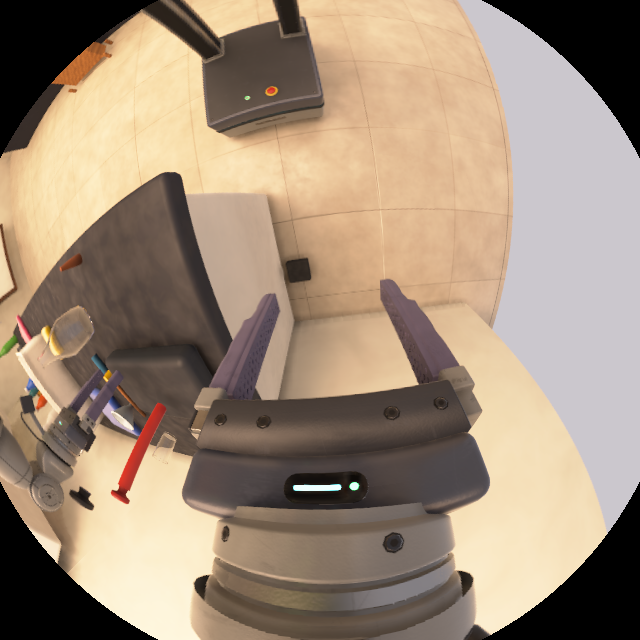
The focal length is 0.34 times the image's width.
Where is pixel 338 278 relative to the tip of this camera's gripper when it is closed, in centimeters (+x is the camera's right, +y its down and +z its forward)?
(9.6, -21.0, 101.0)

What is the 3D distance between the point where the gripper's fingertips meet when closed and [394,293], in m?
0.053

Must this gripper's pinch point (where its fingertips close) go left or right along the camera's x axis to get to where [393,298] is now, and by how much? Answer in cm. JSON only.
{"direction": "right", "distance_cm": 4.0}

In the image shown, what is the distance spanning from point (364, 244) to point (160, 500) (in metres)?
1.464

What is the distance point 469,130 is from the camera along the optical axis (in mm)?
652

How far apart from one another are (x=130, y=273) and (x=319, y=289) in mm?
1028

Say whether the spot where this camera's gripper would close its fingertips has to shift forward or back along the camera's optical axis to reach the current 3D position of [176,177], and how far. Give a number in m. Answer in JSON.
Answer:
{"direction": "forward", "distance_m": 0.021}

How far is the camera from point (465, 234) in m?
0.993

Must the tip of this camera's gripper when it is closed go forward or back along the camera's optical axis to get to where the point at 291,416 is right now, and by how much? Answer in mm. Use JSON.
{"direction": "back", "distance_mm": 109}

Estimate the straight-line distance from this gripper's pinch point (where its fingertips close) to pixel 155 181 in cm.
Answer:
25.4

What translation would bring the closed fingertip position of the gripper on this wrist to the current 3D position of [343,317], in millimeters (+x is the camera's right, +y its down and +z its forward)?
(134, 4, 1122)

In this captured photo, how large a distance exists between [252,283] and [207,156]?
83.0cm

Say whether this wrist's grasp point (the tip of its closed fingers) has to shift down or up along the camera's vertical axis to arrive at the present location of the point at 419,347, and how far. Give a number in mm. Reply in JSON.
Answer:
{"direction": "down", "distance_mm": 31}

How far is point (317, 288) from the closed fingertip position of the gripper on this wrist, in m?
1.056

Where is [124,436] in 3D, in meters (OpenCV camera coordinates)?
(-0.967, 0.576, 0.641)

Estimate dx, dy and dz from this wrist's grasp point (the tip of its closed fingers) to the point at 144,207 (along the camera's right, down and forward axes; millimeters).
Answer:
(-230, -124, 17)

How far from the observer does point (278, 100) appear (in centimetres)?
50.3

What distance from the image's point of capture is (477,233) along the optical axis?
980 mm

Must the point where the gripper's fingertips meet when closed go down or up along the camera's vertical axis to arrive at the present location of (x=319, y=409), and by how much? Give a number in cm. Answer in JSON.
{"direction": "down", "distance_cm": 4.5}

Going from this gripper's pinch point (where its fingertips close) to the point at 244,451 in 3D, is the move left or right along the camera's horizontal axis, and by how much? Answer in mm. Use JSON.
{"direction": "left", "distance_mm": 27}
